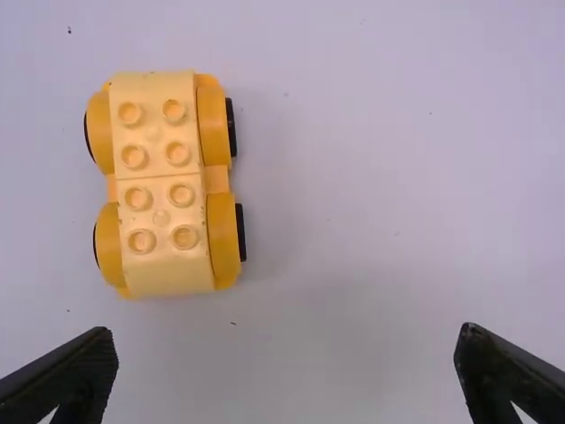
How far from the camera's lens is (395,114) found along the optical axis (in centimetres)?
18.6

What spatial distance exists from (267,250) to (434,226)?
0.290ft

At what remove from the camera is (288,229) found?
0.177m

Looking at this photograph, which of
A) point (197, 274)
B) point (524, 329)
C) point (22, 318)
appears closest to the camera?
point (197, 274)

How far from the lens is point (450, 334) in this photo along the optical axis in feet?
0.600

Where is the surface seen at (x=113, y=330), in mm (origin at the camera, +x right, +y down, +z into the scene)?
(-80, 56, 165)

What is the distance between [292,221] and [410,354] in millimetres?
92

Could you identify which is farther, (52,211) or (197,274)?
(52,211)

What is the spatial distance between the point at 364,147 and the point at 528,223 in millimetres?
100

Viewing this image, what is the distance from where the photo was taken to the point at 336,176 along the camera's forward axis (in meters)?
0.181

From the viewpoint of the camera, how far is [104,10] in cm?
17.3

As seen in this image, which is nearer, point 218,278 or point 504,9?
point 218,278

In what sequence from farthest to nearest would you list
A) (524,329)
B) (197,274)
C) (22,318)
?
(524,329) → (22,318) → (197,274)

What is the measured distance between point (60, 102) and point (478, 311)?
0.235m

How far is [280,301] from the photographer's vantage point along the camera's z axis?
174 mm

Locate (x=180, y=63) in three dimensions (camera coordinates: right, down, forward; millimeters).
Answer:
(-51, -74, 176)

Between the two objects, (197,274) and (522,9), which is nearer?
(197,274)

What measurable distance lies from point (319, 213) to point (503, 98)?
0.122 metres

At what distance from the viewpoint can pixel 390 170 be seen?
18.4 cm

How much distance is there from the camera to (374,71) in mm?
186

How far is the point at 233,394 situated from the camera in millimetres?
169

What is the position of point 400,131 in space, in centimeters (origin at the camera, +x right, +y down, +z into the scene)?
(6.2, -4.2, 18.6)

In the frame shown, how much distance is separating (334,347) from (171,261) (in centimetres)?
9.4
